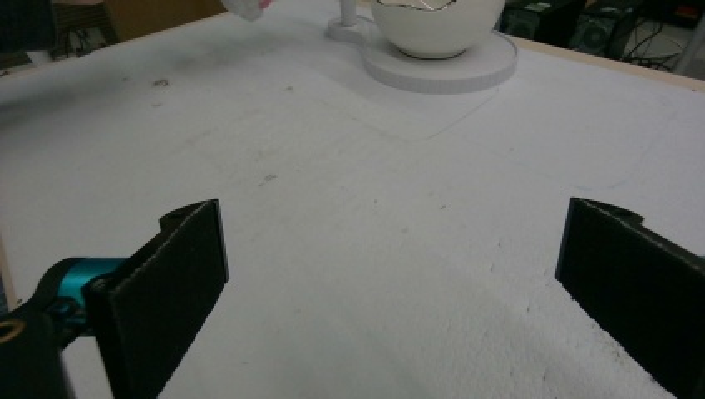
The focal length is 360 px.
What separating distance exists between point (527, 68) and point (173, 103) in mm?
365

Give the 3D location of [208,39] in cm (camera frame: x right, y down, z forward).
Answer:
(-20.0, -22.4, 50.2)

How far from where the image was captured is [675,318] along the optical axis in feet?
0.216

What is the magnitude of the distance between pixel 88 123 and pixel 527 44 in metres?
0.478

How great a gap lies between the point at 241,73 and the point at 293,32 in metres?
0.136

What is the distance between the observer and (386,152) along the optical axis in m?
0.283

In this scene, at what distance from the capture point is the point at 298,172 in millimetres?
271

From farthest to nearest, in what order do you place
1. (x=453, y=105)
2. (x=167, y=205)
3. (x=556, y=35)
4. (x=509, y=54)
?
(x=556, y=35), (x=509, y=54), (x=453, y=105), (x=167, y=205)

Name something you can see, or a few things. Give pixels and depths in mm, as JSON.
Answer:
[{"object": "white cracked-egg-shaped bowl", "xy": [436, 25], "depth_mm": 329}]

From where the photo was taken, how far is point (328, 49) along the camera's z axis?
44.6cm

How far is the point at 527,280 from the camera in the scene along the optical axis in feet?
0.628

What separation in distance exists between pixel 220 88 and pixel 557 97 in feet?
1.095

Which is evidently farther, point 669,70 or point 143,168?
point 669,70

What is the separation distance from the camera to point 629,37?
1463mm

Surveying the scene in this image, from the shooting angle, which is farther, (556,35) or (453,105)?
(556,35)

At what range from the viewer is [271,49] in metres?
0.457

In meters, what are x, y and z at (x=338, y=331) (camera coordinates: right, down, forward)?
(-0.007, 0.065, 0.177)

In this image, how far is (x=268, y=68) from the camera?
415mm
